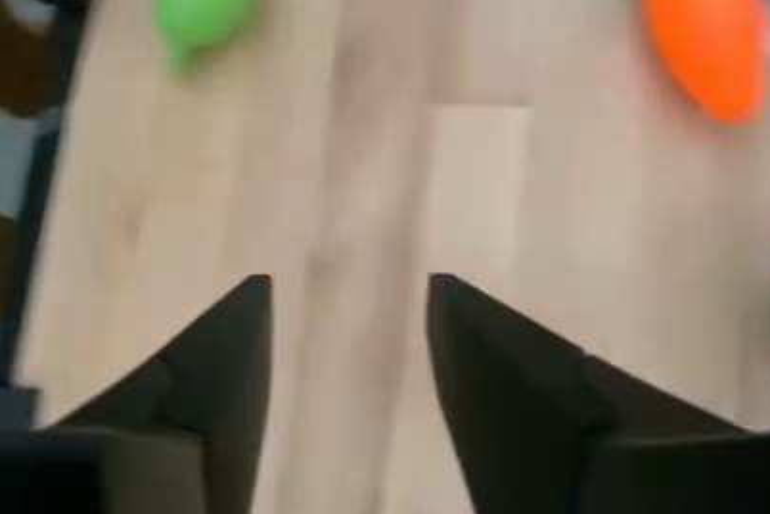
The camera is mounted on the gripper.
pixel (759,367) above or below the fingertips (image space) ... below
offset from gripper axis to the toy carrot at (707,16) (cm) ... right by 14.7, up by 3.6
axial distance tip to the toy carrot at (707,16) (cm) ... 15.1
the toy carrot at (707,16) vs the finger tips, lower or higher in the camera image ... higher
